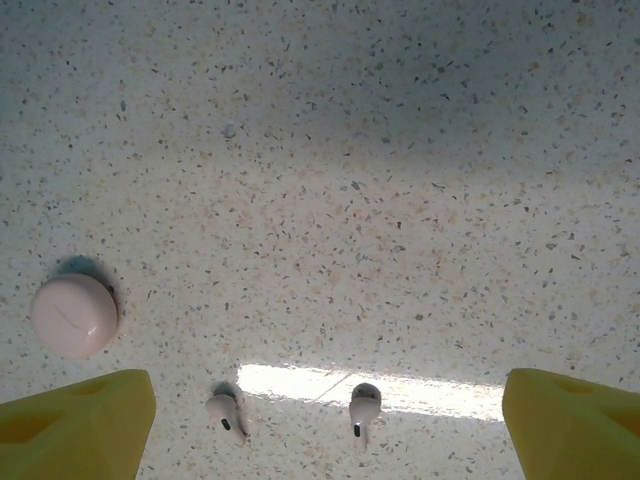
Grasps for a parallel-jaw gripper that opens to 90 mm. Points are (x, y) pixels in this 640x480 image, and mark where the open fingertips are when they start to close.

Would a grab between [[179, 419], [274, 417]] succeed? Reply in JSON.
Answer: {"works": true}

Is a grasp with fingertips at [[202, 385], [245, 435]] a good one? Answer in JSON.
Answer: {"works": false, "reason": "slips"}

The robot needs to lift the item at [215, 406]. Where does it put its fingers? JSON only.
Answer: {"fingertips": [[196, 413], [253, 412]]}

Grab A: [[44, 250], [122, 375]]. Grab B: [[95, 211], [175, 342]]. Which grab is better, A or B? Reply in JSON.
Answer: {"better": "A", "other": "misses"}

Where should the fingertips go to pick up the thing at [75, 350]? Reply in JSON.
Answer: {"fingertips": [[60, 256], [105, 368]]}

